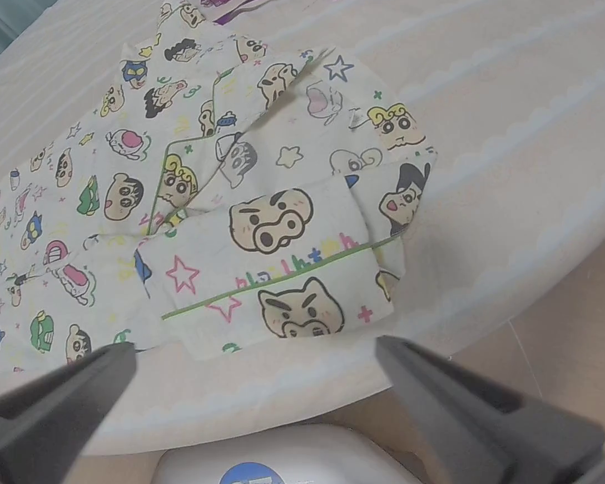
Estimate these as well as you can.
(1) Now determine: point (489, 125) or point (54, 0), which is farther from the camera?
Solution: Point (54, 0).
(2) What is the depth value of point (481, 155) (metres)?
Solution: 0.199 meters.
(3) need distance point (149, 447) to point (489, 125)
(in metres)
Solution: 0.382 meters.
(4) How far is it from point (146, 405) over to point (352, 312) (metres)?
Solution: 0.171 meters.
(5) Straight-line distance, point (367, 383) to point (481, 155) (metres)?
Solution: 0.178 meters.
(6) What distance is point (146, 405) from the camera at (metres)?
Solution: 0.190 meters.
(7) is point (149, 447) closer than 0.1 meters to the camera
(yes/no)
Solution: No.
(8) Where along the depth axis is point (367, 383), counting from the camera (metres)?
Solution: 0.178 meters.
